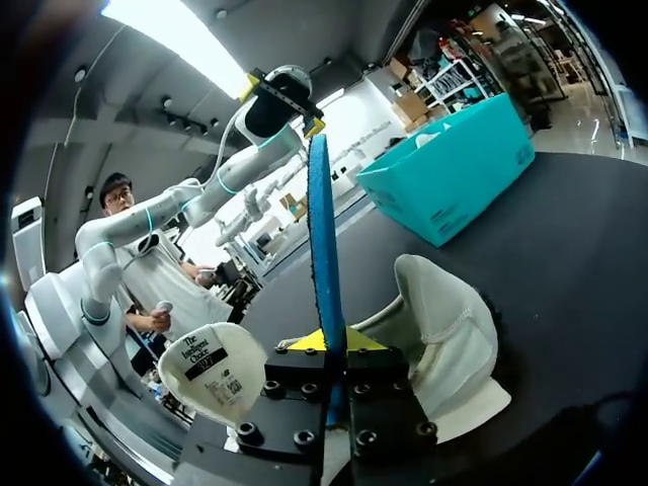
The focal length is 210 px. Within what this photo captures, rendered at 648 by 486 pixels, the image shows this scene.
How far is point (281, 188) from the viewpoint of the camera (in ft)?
7.677

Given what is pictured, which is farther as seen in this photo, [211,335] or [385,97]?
[385,97]

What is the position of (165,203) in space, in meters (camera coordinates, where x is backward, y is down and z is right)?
(-0.497, -0.147, -0.545)

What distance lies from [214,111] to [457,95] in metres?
4.152

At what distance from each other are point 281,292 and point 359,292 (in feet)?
1.350

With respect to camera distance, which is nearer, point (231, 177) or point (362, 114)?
point (231, 177)

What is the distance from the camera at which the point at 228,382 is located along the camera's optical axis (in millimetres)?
110

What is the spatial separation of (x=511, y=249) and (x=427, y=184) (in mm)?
139

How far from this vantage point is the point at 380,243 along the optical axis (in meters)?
0.463

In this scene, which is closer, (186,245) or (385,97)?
(385,97)

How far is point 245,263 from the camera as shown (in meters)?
2.071

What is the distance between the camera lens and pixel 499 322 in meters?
0.138

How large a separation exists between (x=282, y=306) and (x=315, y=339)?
19.76 inches

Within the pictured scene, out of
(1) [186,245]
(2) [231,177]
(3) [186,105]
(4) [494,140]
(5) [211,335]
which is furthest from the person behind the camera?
(1) [186,245]

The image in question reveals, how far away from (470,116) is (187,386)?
42.5cm

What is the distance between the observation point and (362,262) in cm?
44.4

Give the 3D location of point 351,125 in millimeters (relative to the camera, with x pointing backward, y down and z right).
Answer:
(-4034, -2684, 295)

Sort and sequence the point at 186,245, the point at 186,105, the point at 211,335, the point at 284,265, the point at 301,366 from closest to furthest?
the point at 301,366, the point at 211,335, the point at 284,265, the point at 186,105, the point at 186,245

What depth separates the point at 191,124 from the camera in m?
2.429

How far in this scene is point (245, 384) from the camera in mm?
116

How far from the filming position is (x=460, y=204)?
0.886 ft

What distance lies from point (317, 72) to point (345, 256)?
5139mm

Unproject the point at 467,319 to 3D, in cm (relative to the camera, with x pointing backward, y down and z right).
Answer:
(-8.8, 3.5, 6.4)
